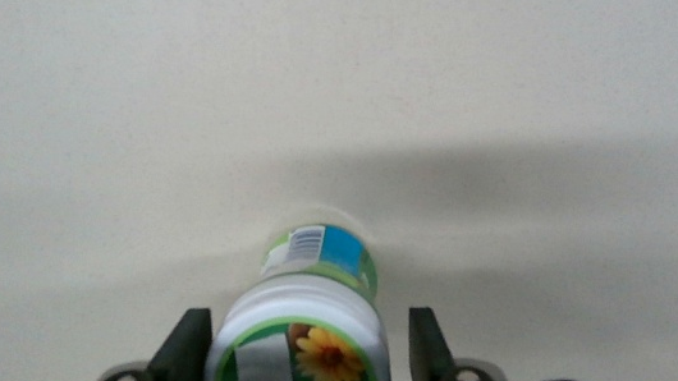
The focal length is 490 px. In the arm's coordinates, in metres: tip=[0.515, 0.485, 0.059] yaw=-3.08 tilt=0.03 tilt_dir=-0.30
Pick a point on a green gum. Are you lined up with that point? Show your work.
Green gum: at (306, 363)
Spot straight below the gripper: (311, 323)
Offset right in the image ≈ 0.000 m
Offset up in the image ≈ -0.004 m
Image right, in the arm's axes = (cos(yaw), sin(yaw)) = (cos(-3.08), sin(-3.08)) = (-0.998, -0.062)
Image up, in the arm's axes = (-sin(yaw), cos(yaw)) = (0.062, -0.998)
Move = offset right × image right + offset up × image up = 0.000 × (-0.998, -0.062) + (-0.004) × (0.062, -0.998) = (0.000, 0.004) m
Goal = tip + move = (0.515, 0.485) + (0.000, 0.004) = (0.515, 0.489) m
Distance to move = √(0.000² + 0.004²) = 0.004 m
Lined up (within 0.02 m)? 0.004 < 0.02, so yes
